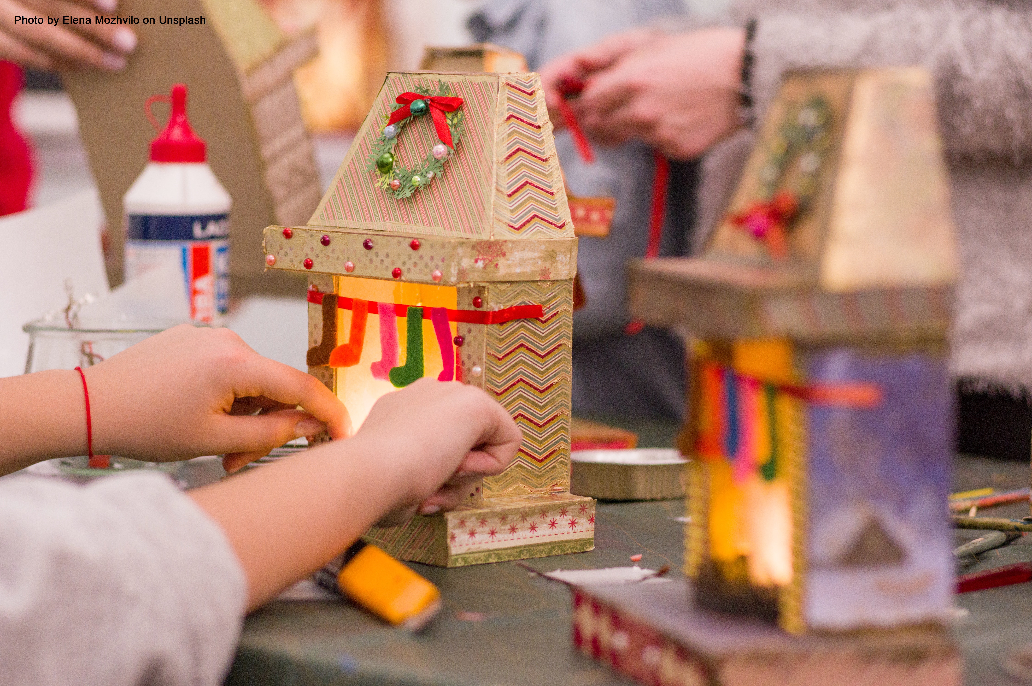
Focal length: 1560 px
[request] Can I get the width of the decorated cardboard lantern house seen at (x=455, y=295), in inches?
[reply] 5.6
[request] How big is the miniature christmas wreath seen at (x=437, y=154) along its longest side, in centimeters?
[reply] 6.5
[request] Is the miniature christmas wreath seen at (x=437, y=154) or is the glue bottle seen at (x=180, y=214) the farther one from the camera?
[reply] glue bottle
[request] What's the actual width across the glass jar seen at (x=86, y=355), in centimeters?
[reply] 9.4
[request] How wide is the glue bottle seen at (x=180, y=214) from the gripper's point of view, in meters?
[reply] 0.074
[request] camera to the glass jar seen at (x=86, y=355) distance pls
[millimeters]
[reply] 967
